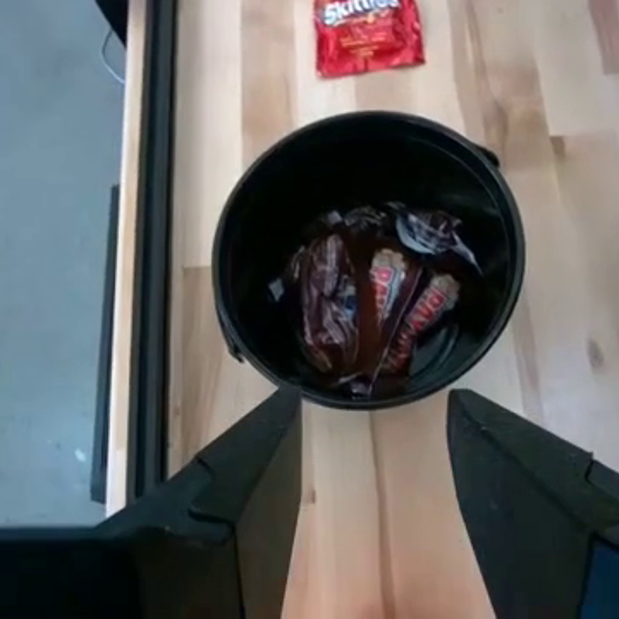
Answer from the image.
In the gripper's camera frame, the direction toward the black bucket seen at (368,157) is up.
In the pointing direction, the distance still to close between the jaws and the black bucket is 216 millimetres.
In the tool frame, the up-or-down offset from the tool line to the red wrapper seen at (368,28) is 115 millimetres up.
